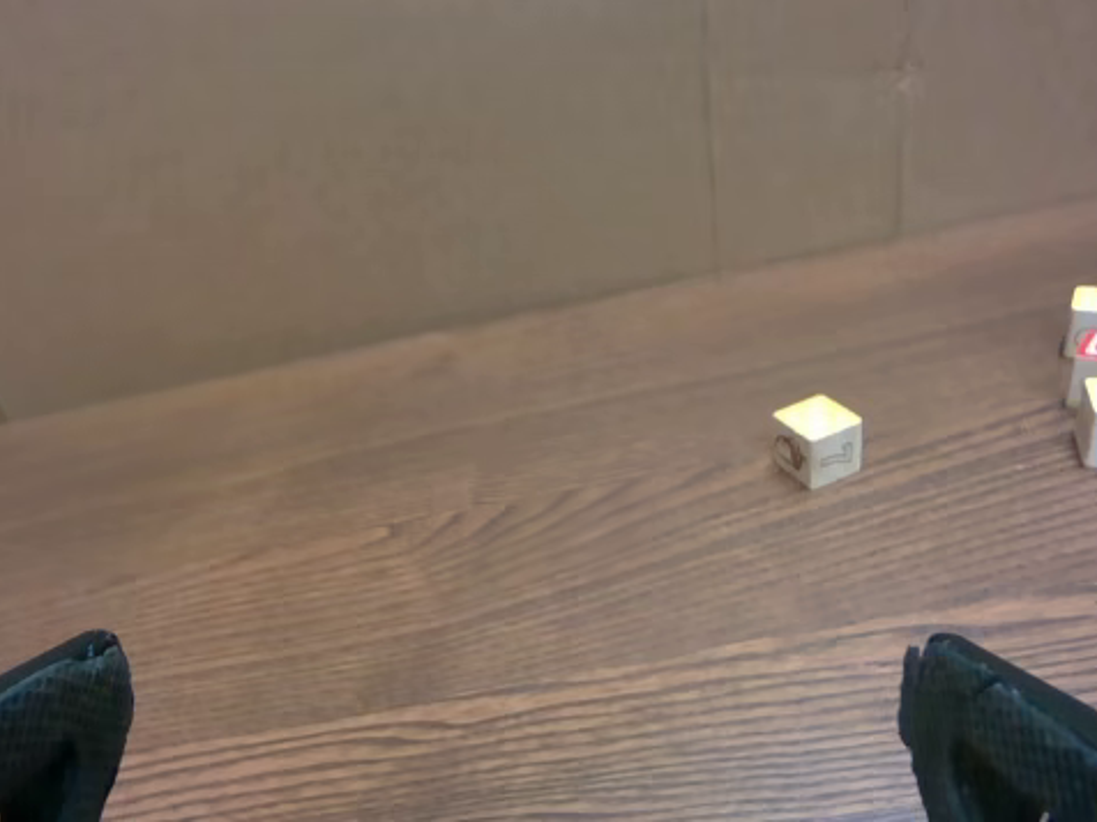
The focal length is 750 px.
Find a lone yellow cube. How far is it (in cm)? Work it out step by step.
Position in the image: (816, 443)
Endpoints: (816, 394), (821, 486)
Apparent span = sqrt((821 - 816)^2 + (486 - 394)^2) = 92 px
True span: about 4.6 cm
Depth = focal length * true span / apparent span = 750 * 4.6 / 92 = 37.5 cm
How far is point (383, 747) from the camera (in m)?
0.287
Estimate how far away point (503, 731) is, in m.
0.283
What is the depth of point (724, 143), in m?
0.570
